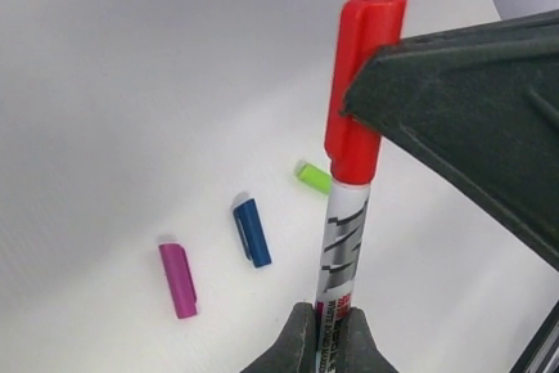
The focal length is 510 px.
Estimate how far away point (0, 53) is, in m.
0.24
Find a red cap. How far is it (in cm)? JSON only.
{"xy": [374, 9], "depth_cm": 9.3}
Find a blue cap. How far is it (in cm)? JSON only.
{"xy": [246, 212], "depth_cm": 30.3}
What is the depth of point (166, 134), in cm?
28.6
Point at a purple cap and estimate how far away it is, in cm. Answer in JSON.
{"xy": [174, 257], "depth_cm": 27.2}
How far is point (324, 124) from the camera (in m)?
0.36
